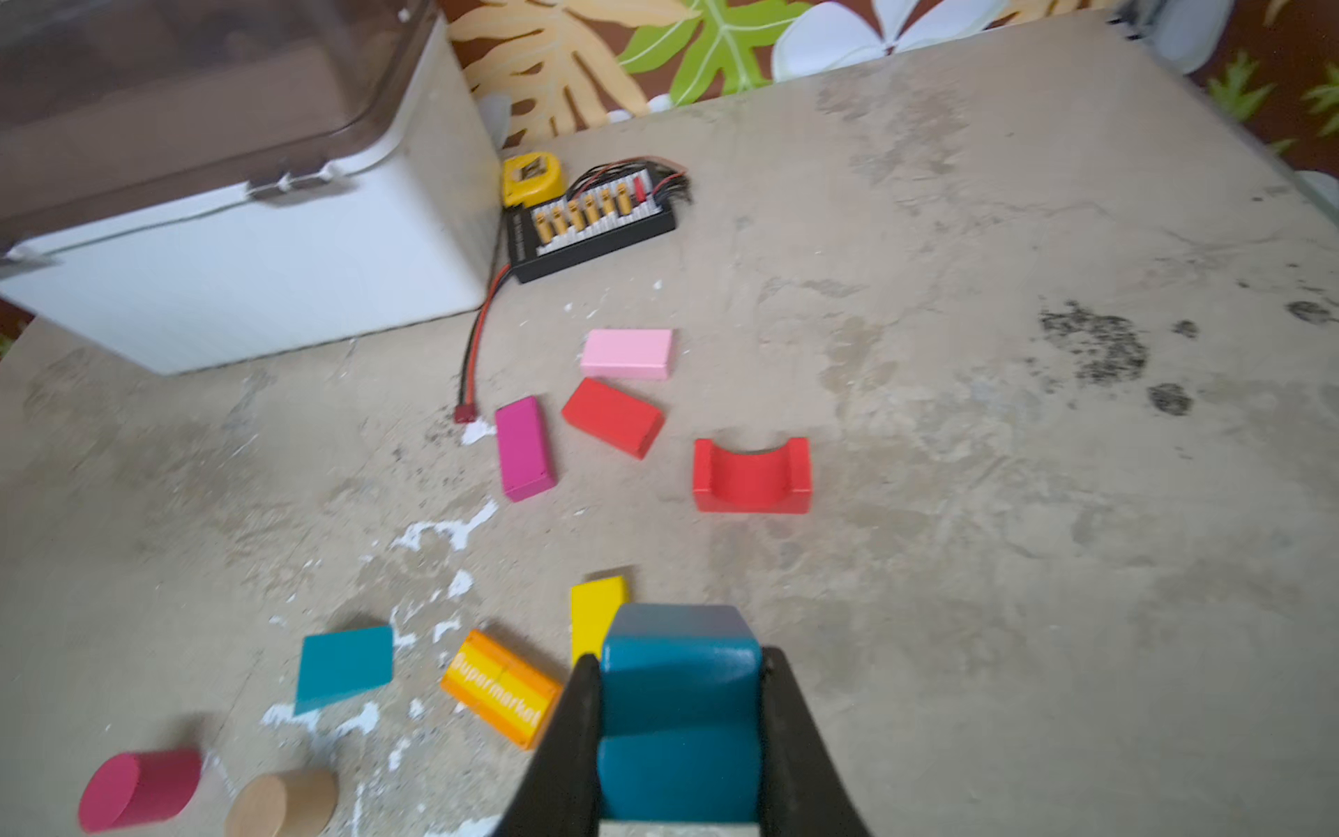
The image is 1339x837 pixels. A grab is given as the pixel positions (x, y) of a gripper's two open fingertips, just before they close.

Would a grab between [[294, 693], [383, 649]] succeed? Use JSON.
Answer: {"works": false, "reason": "slips"}

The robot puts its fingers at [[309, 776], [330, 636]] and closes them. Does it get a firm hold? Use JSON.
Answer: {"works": false, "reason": "blocked"}

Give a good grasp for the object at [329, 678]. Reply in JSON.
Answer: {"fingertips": [[335, 728], [341, 620]]}

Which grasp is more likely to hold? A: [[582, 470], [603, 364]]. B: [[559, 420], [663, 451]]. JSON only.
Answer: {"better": "B", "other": "blocked"}

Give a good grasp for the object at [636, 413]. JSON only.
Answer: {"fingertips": [[592, 458], [635, 389]]}

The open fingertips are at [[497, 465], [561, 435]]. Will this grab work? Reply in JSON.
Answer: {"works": true}

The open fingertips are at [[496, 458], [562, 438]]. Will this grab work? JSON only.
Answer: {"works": true}

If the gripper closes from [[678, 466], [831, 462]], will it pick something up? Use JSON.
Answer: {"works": true}

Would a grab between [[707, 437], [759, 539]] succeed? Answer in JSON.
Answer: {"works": true}

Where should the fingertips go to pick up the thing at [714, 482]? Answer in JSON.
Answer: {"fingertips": [[753, 531], [754, 442]]}

